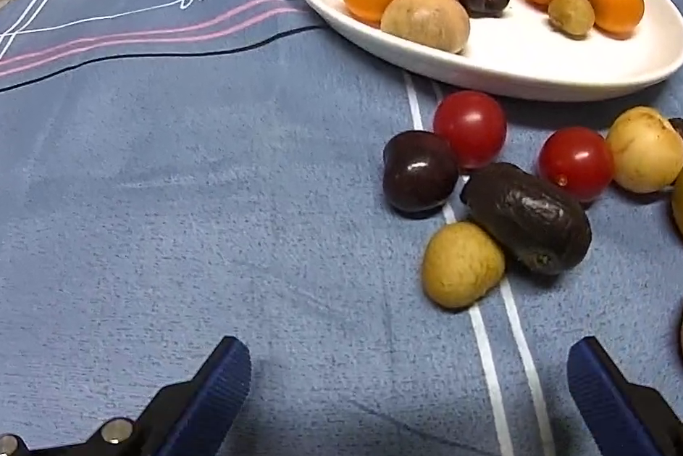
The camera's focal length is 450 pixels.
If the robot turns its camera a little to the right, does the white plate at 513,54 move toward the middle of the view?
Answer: yes
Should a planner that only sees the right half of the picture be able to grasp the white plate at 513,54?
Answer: yes
